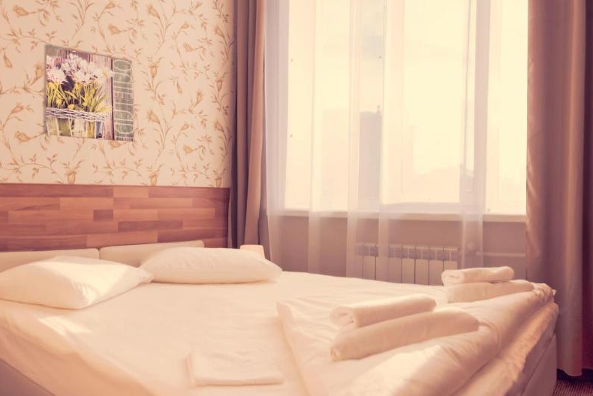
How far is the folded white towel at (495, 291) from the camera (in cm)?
235.4
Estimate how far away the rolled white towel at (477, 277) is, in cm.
242.6
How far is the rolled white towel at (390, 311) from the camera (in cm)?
168.2
